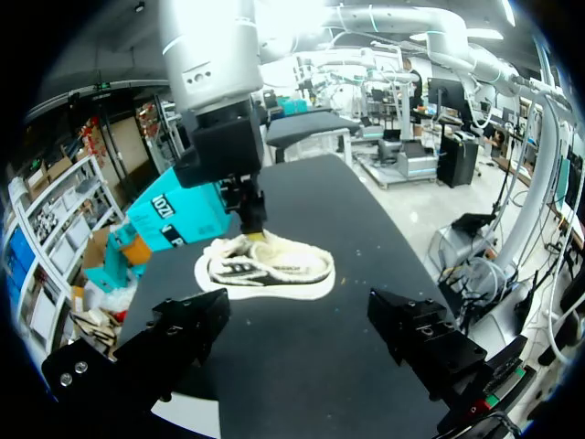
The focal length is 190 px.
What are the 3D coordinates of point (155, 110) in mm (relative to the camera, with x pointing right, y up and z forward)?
(-2938, 2375, 2676)

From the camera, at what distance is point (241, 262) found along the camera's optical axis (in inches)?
10.54

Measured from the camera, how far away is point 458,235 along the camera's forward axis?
2.585ft

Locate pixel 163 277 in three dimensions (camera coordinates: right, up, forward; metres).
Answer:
(-0.340, -0.135, 0.392)

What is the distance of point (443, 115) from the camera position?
142.9 cm

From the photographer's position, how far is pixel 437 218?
1.345 metres

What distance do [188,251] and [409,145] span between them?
2.051 m

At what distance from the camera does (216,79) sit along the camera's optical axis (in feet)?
0.378

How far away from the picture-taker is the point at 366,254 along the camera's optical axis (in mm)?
344

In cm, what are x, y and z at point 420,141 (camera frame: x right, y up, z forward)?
(130.4, 88.3, 161.4)

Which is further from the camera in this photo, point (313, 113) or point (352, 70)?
point (313, 113)

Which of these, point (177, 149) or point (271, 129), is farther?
point (177, 149)

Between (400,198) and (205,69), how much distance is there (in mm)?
1870

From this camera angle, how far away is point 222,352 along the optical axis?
0.787 feet

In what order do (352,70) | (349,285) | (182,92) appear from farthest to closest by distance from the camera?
(352,70), (349,285), (182,92)

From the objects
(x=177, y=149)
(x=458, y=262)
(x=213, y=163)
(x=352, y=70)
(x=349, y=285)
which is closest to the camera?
(x=213, y=163)

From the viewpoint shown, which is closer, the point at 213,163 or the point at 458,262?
the point at 213,163

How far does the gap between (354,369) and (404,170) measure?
2028mm

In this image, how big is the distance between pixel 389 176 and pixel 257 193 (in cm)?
196.3

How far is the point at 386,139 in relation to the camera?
2.094 m

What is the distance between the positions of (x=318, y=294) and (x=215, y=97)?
0.294m

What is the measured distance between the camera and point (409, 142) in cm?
162.4

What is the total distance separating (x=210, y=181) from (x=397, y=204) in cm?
172.1
